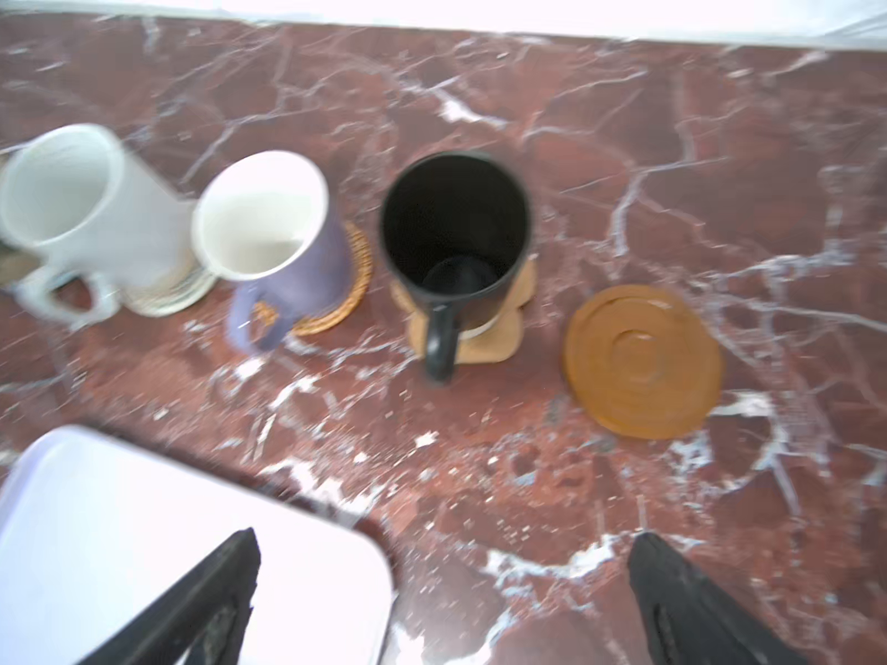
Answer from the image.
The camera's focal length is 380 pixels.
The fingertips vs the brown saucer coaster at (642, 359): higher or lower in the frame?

lower

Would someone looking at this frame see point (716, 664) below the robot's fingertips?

yes

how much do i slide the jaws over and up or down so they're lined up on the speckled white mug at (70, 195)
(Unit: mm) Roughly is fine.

left by 283 and up by 47

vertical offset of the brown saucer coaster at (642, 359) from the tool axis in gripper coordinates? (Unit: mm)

down by 51

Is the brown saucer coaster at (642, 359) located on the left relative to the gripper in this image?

no

